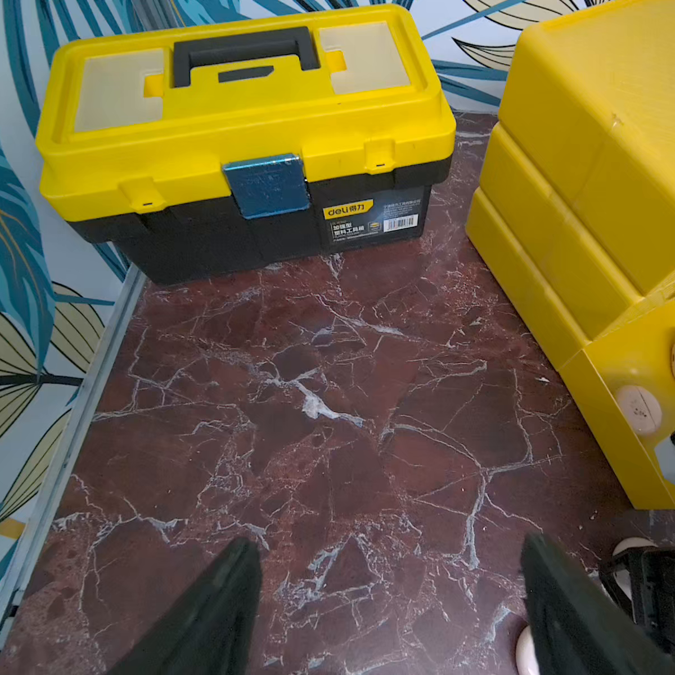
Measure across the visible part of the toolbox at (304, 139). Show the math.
True size ≈ 34.7 cm
Endpoints: (43, 173), (455, 120)
Apparent size = √((455 − 43)² + (173 − 120)²) = 415 px
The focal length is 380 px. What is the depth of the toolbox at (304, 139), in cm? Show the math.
Depth = focal length × true size / apparent size = 380 × 34.7 / 415 = 31.8 cm
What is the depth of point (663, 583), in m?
0.247
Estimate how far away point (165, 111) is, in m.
0.310
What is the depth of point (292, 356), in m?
0.418
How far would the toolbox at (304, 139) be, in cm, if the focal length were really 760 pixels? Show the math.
Depth = focal length × true size / apparent size = 760 × 34.7 / 415 = 63.5 cm
